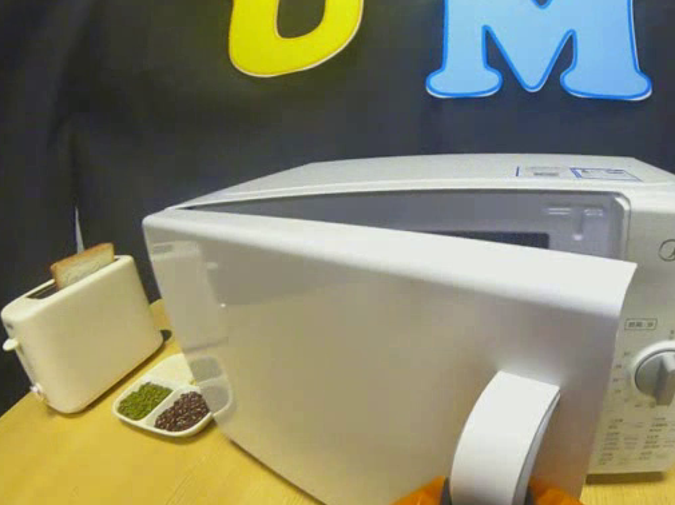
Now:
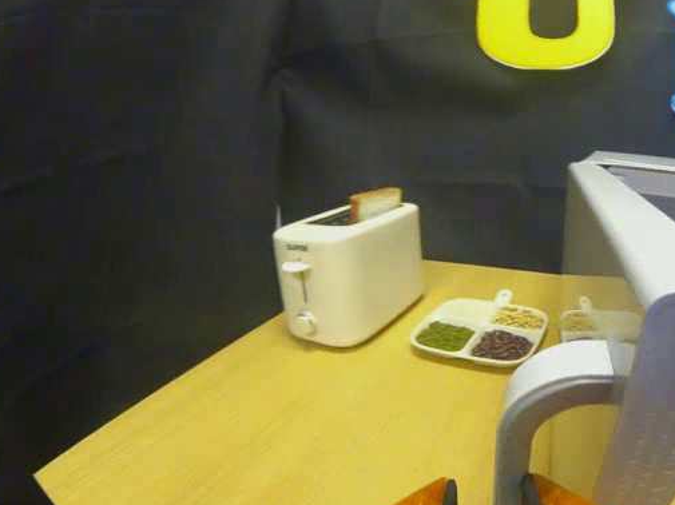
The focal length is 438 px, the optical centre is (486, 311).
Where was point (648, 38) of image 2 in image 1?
[410, 14]
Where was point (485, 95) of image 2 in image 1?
[239, 112]
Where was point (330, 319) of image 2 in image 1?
[51, 395]
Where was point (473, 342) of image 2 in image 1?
[161, 409]
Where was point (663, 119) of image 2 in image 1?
[421, 105]
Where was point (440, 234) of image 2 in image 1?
hidden
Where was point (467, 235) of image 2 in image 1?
hidden
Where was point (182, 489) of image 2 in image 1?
out of view
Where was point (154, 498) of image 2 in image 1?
out of view
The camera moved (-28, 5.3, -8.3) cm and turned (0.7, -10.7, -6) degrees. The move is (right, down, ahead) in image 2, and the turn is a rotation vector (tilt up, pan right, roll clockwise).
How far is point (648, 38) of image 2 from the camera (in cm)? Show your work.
In image 1: (410, 14)
Lens distortion: too large to triangulate
Depth by eye: about 62.8 cm
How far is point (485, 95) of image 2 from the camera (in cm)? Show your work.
In image 1: (239, 112)
Lens distortion: too large to triangulate
Depth by eye: about 76.0 cm
